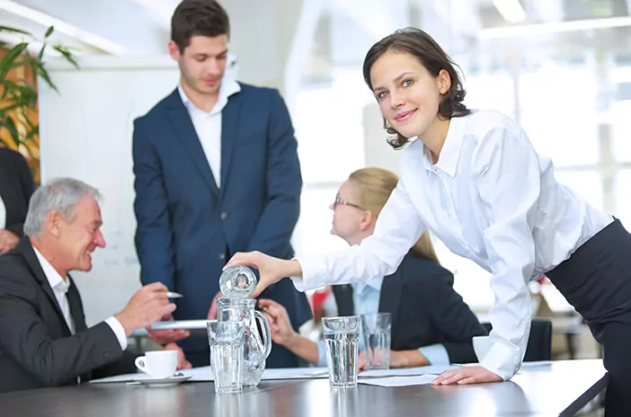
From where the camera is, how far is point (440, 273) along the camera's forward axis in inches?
103

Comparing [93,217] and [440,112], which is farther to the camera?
[93,217]

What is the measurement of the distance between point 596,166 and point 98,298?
17.4ft

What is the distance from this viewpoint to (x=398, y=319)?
2572 millimetres

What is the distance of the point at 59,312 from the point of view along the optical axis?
2338 mm

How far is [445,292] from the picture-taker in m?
2.57

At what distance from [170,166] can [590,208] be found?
1.53 metres

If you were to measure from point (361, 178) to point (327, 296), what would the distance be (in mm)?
4597

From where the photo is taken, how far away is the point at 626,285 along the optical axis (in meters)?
1.79

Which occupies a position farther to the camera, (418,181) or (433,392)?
(418,181)

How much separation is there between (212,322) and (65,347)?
0.65 meters

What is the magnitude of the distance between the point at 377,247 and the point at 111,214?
7.11 ft

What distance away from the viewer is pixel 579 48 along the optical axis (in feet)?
24.7

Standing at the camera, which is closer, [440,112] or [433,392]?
[433,392]

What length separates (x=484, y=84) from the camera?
7.76m

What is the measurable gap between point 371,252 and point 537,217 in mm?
410

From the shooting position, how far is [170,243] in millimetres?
2916

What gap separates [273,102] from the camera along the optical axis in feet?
10.1

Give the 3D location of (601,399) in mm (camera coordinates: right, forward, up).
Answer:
(628, 1967, -419)

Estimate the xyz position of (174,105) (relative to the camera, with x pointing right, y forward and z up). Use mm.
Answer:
(-480, 3057, 351)

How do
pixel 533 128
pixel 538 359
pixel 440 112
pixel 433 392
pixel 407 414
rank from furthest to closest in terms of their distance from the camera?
pixel 533 128, pixel 538 359, pixel 440 112, pixel 433 392, pixel 407 414

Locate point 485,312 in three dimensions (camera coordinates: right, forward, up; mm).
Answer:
(1501, 7898, -915)

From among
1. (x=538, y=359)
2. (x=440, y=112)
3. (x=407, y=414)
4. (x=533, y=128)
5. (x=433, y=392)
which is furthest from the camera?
(x=533, y=128)
